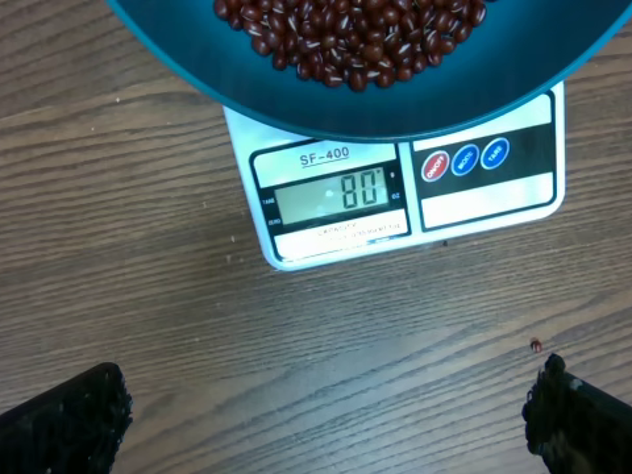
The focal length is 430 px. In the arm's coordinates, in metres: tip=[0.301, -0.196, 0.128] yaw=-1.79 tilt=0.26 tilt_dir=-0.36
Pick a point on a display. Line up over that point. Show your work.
Display: pixel (342, 192)
Going straight down, the gripper lands at: (327, 257)
Error right in the image ≈ 0.007 m
Error up in the image ≈ 0.032 m
Image right, in the arm's axes = (cos(yaw), sin(yaw)) = (cos(-1.79), sin(-1.79)) = (-0.217, -0.976)
Image up, in the arm's axes = (-sin(yaw), cos(yaw)) = (0.976, -0.217)
Move = error right × image right + error up × image up = 0.007 × (-0.217, -0.976) + 0.032 × (0.976, -0.217) = (0.030, -0.014) m
Target = tip + move = (0.301, -0.196) + (0.030, -0.014) = (0.331, -0.210) m
Length of the move = √(0.030² + (-0.014)²) = 0.033 m
Already lined up (within 0.02 m)? 0.033 ≥ 0.02, so no
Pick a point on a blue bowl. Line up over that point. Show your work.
Blue bowl: pixel (539, 37)
Going straight down, the gripper lands at: (327, 257)
Error right in the image ≈ 0.068 m
Error up in the image ≈ 0.089 m
Image right, in the arm's axes = (cos(yaw), sin(yaw)) = (cos(-1.79), sin(-1.79)) = (-0.217, -0.976)
Image up, in the arm's axes = (-sin(yaw), cos(yaw)) = (0.976, -0.217)
Move = error right × image right + error up × image up = 0.068 × (-0.217, -0.976) + 0.089 × (0.976, -0.217) = (0.072, -0.086) m
Target = tip + move = (0.301, -0.196) + (0.072, -0.086) = (0.373, -0.282) m
Length of the move = √(0.072² + (-0.086)²) = 0.112 m
Already lined up (within 0.02 m)? 0.112 ≥ 0.02, so no
